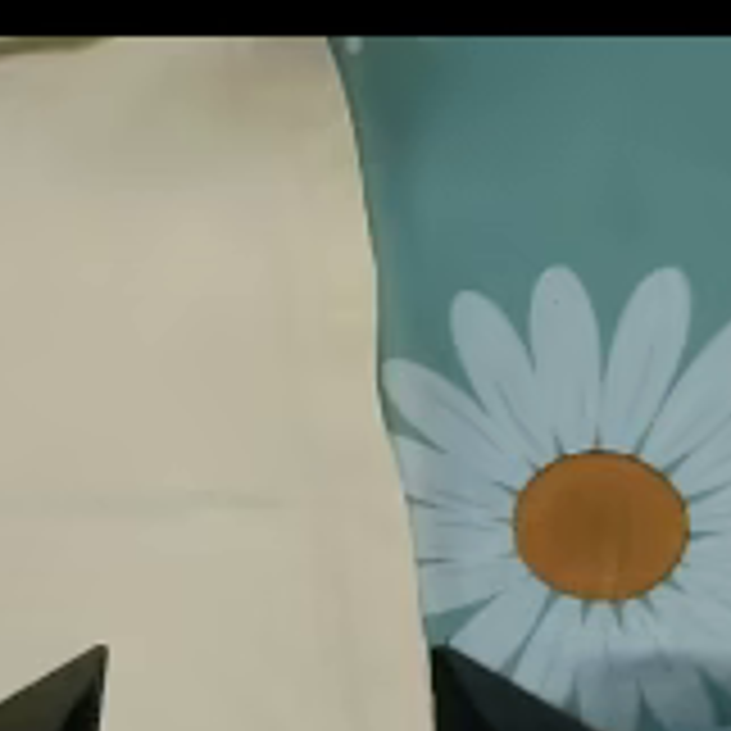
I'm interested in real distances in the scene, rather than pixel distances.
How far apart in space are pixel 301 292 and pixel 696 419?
9.1 cm

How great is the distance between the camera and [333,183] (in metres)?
0.23

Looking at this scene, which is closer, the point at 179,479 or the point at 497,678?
the point at 497,678

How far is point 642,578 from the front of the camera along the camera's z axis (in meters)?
0.25

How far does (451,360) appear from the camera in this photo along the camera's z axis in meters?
0.24

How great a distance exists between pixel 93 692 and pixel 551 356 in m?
0.12

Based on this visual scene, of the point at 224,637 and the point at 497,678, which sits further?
the point at 224,637

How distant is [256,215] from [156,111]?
0.105ft

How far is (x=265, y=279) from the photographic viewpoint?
245 mm

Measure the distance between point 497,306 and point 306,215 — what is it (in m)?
0.05

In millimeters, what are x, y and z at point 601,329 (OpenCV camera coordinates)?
(50, -7, 233)

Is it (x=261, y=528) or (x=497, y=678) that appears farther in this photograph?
(x=261, y=528)

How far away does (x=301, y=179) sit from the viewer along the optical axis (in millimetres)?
235

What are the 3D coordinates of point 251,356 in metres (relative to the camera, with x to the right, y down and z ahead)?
(-0.027, -0.002, 0.252)

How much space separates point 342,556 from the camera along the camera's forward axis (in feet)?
0.87

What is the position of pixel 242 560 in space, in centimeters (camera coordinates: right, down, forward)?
(-3.2, 5.1, 27.0)

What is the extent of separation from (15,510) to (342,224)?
124mm

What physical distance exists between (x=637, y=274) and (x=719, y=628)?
87mm

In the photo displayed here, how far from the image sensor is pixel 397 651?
0.27m

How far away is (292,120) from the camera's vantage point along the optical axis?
23.1 cm

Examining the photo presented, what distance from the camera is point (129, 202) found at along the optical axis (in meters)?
0.25
